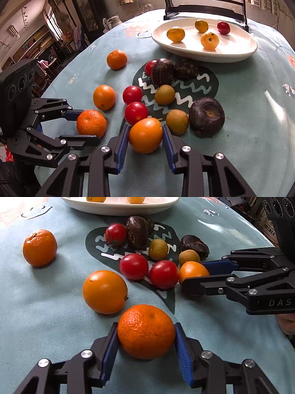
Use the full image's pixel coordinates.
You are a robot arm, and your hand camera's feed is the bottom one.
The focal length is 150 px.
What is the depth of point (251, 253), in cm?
15.3
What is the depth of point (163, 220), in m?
0.26
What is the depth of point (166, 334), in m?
0.10
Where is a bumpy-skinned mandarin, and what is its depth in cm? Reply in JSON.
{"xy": [146, 331], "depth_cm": 9.5}
